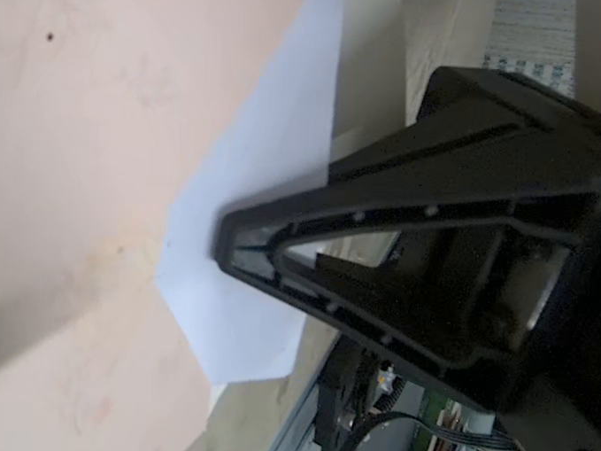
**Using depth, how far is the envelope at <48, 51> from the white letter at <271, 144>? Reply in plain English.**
About 8.1 centimetres.

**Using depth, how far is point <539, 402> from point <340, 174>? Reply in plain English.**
About 6.8 centimetres.

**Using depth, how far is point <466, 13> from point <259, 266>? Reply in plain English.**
About 34.3 centimetres.

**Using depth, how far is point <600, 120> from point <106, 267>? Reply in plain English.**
About 13.6 centimetres.

